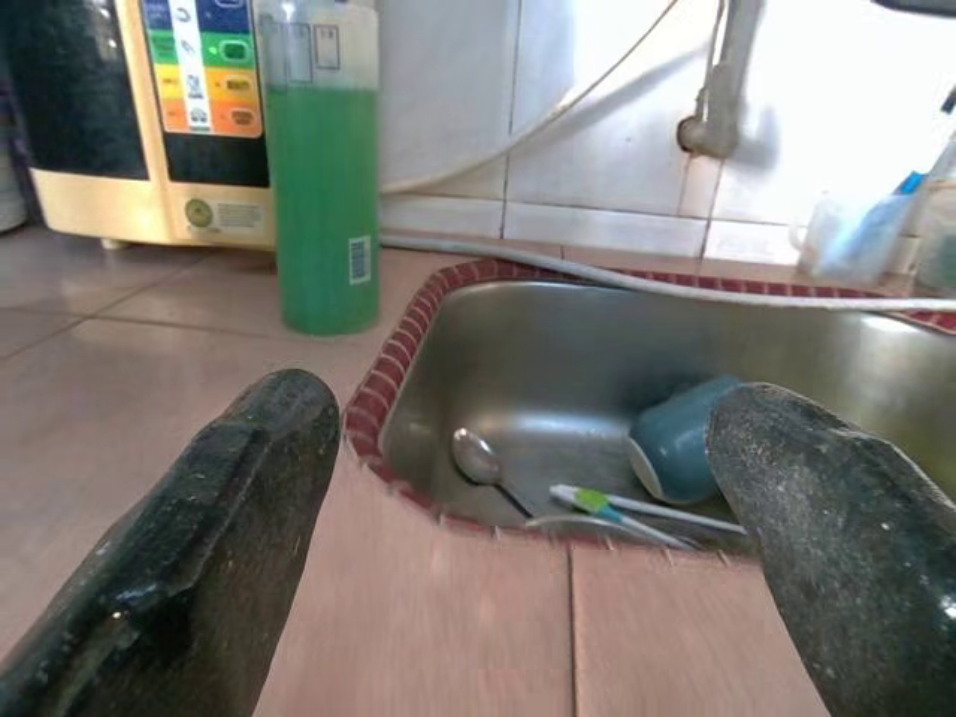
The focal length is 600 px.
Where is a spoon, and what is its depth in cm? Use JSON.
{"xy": [481, 456], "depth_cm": 50.2}
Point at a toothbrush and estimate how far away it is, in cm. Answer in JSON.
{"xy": [629, 505], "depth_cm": 46.9}
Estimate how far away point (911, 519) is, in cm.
6.4
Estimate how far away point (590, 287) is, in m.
0.503
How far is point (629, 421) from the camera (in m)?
0.540
